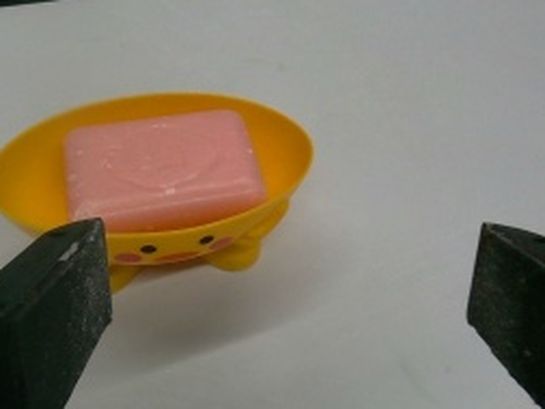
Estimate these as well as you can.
In this picture, how far from the camera is the yellow soap dish near (x=33, y=175)?
1. 19cm 2. 9cm 3. 13cm
1
Is the camera more than 20cm away from pixel (x=18, y=20)?
1. Yes 2. No
1
what is distance of pixel (x=272, y=209) to the camera
1. 32cm 2. 18cm 3. 6cm 4. 10cm
2
Does pixel (x=317, y=147) lie farther from the camera than pixel (x=138, y=354)?
1. Yes 2. No
1
Estimate the camera's range to pixel (x=390, y=240).
1. 5cm 2. 24cm 3. 52cm 4. 11cm
2
